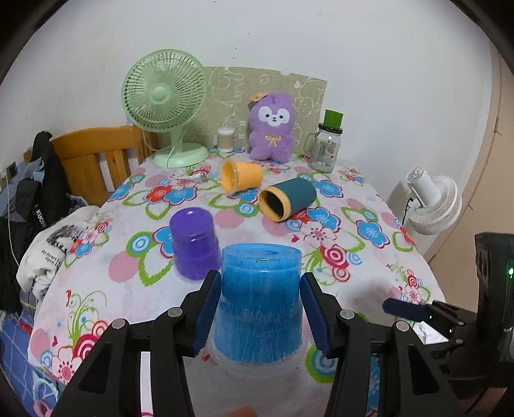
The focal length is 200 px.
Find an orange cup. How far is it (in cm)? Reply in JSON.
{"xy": [241, 176], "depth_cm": 37.7}
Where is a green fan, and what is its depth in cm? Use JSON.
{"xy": [165, 106], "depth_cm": 35.4}
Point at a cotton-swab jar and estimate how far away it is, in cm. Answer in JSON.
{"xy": [226, 140], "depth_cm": 57.6}
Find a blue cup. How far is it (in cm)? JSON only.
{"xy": [261, 302], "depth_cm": 9.1}
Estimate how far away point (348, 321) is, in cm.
6.7
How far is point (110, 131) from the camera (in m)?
0.505
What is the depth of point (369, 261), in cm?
29.8
